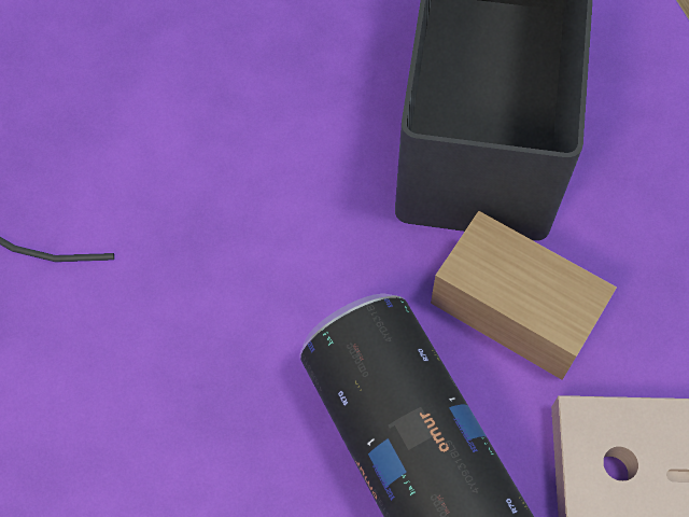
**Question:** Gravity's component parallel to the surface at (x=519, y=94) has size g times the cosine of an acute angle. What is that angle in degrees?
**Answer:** about 90°

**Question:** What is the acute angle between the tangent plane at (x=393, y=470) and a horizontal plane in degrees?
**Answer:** about 40°

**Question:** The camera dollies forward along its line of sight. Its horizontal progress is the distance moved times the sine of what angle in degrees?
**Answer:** about 25°

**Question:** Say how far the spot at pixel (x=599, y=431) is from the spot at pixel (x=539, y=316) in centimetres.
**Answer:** about 5.5 cm

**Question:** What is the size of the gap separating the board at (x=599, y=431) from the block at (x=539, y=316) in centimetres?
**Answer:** about 1.3 cm

